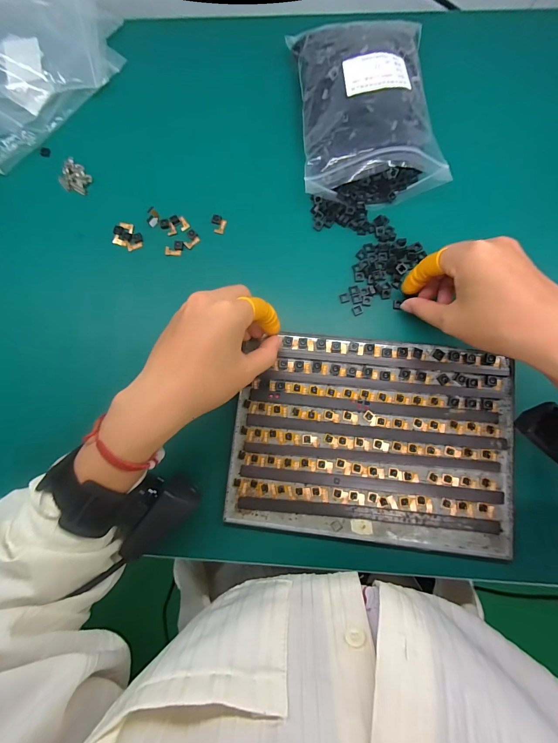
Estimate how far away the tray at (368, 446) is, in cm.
29.4
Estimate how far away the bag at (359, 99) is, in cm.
31.4
